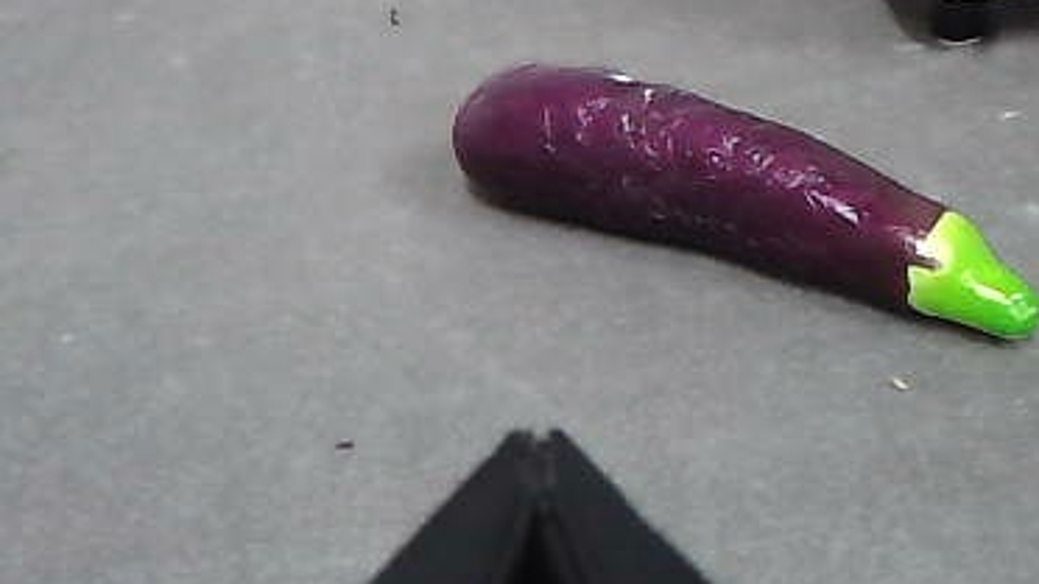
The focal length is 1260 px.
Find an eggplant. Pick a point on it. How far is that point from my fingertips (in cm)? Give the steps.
Where the fingertips would meet: pixel (545, 522), depth ≈ 12.3 cm
Eggplant: pixel (590, 146), depth ≈ 35.0 cm
Forward = object depth - fingertip depth = 35.0 - 12.3 = 22.7 cm
Right of the fingertips ≈ 1.4 cm
Down from the fingertips ≈ -4.9 cm
Total distance = √(forward² + right² + down²) = √(22.7² + 1.4² + (-4.9)²) = 23.3 cm
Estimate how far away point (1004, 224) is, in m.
0.35
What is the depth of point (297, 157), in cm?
42.4
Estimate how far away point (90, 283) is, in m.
0.37
